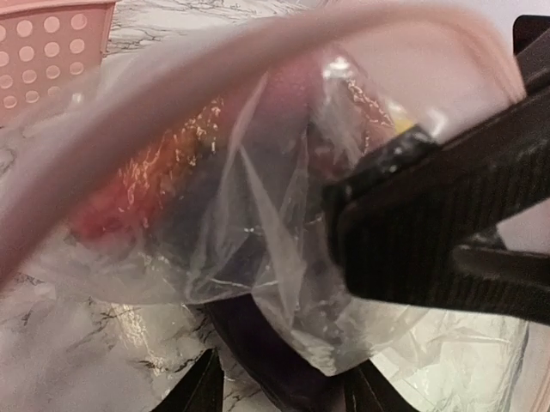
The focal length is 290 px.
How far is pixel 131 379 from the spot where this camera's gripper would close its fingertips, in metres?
0.072

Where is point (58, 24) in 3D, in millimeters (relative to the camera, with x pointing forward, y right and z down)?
(94, -111, -94)

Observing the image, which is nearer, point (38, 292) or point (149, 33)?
point (38, 292)

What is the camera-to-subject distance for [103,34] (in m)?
0.118

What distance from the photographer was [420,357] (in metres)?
0.181

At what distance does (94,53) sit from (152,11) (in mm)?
203

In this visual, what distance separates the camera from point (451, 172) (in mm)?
28

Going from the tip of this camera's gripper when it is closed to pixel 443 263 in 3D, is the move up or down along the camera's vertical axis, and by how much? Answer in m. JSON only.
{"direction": "up", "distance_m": 0.046}

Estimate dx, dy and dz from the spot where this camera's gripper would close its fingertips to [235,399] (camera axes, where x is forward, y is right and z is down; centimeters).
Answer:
(2.6, -2.2, 3.8)

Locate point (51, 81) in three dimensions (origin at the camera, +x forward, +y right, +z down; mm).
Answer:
(121, -133, -76)

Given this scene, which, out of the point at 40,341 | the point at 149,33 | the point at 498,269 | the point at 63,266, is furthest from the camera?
the point at 149,33

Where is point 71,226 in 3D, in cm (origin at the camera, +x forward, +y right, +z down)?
(12.4, -10.9, 0.8)

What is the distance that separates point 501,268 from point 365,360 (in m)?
0.059

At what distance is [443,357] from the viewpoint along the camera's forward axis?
191mm

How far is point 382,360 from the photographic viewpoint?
0.545ft

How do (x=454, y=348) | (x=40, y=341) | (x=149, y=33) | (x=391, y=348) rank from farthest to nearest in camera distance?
1. (x=149, y=33)
2. (x=454, y=348)
3. (x=391, y=348)
4. (x=40, y=341)

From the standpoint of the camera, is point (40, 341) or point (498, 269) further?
point (40, 341)

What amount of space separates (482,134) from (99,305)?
0.487ft

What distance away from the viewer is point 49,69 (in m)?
0.114

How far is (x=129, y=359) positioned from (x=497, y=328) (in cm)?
35.5

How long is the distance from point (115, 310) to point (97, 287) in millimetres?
15

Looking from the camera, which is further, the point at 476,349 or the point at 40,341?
the point at 476,349

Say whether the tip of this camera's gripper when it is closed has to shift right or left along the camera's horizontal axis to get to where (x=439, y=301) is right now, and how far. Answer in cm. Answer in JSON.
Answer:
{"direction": "right", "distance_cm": 2.3}

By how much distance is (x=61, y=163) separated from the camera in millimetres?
140

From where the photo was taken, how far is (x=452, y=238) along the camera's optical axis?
1.22 inches

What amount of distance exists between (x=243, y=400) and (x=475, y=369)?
0.225 meters

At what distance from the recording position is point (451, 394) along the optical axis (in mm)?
175
